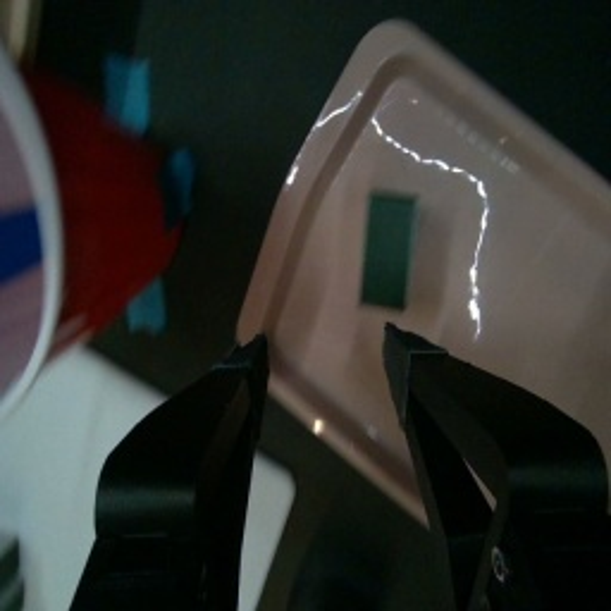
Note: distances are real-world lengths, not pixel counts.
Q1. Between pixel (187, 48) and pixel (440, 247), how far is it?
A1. 16.1 cm

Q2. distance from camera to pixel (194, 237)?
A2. 21.8 cm

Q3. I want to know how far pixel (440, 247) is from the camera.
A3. 20.0 cm

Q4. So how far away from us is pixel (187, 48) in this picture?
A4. 20.4 cm

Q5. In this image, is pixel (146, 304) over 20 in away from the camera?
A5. no

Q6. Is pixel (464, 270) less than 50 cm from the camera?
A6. yes

